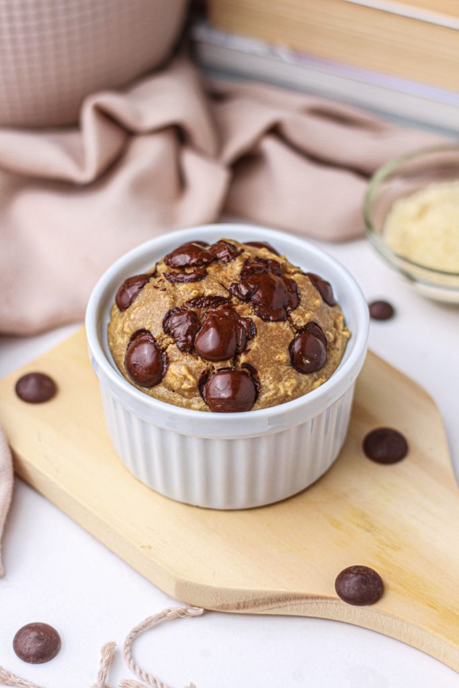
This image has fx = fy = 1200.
* **the white ceramic ramekin at pixel (236, 437) span across (inches):** 3.7
* **width of the chocolate chip on board at pixel (359, 585) in scene (inches):** 0.6
* **Distance (the white ceramic ramekin at pixel (236, 437), the chocolate chip on board at pixel (359, 585)) (inches):** 2.4
